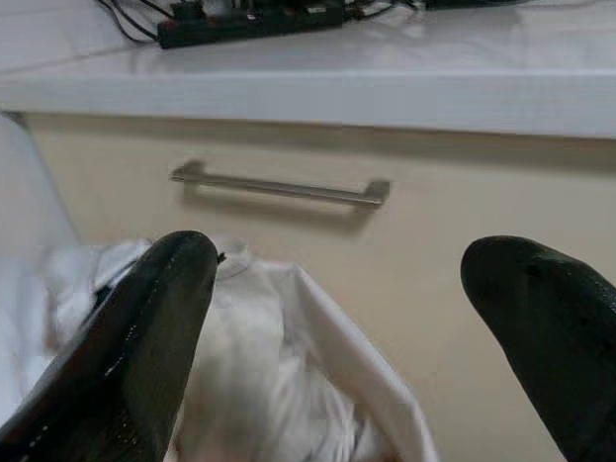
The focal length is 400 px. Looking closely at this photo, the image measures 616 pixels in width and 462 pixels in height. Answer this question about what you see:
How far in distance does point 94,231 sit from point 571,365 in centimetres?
56.9

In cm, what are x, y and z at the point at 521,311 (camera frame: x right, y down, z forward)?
(4.3, 1.6, 8.1)

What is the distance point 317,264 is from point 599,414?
1.043 ft

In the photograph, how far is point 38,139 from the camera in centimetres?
47.4

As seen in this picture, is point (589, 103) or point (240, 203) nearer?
point (589, 103)

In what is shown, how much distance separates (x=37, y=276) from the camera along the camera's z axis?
307mm

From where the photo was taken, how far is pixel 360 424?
0.973 ft

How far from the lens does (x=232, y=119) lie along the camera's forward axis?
1.052 ft

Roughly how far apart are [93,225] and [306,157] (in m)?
0.349

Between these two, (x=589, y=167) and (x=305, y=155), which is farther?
(x=305, y=155)

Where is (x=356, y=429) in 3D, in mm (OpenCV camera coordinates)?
(36, 147, 296)

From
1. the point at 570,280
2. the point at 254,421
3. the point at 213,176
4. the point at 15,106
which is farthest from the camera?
the point at 15,106

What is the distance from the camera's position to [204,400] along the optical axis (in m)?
0.296

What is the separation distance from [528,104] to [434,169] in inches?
2.84

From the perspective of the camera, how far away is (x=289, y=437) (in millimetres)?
284

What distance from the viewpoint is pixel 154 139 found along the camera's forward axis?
38.5cm

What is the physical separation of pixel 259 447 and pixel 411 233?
19.0 centimetres

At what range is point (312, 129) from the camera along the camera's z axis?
0.303 meters

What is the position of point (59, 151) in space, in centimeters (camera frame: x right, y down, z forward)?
(-29.2, -9.3, 46.7)

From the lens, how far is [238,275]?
0.335m

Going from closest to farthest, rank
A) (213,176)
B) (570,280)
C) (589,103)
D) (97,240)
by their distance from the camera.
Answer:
(570,280), (589,103), (213,176), (97,240)

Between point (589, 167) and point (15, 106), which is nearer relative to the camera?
point (589, 167)

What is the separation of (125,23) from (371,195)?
48.1 cm
